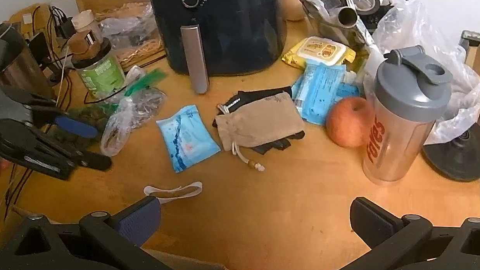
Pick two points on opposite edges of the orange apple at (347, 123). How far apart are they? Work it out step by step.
Actual size ~ 7.5 cm
Edges: (341, 146), (355, 96)
Apparent size = sqrt((355 - 341)**2 + (146 - 96)**2) = 52 px
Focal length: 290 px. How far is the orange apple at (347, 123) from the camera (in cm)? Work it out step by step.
Depth = focal length * actual size / apparent size = 290 * 7.5 / 52 = 41.8 cm
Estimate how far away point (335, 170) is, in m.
0.404
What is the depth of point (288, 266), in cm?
32.3
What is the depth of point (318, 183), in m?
0.393
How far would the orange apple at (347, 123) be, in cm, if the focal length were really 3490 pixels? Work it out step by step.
Depth = focal length * actual size / apparent size = 3490 * 7.5 / 52 = 503.4 cm
